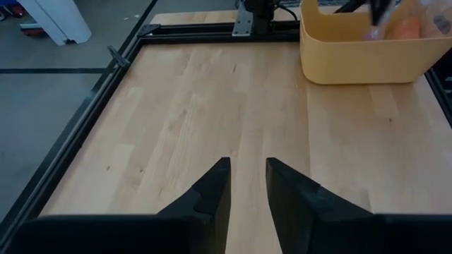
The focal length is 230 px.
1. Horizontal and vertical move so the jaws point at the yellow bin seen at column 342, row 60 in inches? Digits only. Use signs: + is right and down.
[8.4, -1.2]
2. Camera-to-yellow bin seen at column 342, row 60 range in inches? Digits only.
17.4
